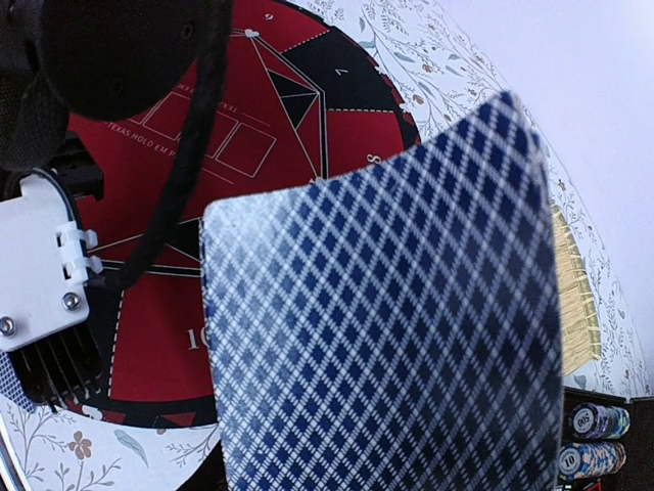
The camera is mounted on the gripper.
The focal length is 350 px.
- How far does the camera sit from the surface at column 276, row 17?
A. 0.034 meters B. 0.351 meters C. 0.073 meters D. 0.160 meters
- B. 0.351 meters
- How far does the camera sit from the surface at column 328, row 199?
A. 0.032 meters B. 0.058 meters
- B. 0.058 meters
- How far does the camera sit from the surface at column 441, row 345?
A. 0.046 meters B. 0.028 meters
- A. 0.046 meters
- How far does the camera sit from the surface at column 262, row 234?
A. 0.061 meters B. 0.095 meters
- A. 0.061 meters
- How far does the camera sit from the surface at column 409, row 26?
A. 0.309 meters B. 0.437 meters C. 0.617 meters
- B. 0.437 meters
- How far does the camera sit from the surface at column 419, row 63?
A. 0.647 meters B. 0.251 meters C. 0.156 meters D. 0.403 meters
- D. 0.403 meters
